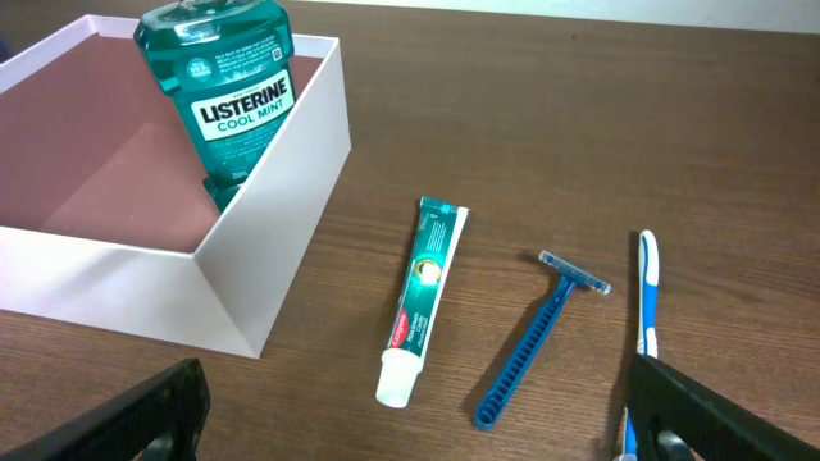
1. Counting items across the picture from one side, which side, left or right, should you count from for the toothpaste tube to be counted before the green mouthwash bottle at (214,44)?
right
2. Sorting the green mouthwash bottle at (214,44) and the toothpaste tube by pixel row counted from the top, largest first, which ends up first in the list: the green mouthwash bottle at (214,44) or the toothpaste tube?
the toothpaste tube
3. If the wrist camera were aimed at the toothpaste tube, which way should it pan to aim at the green mouthwash bottle at (214,44), left or right?
left
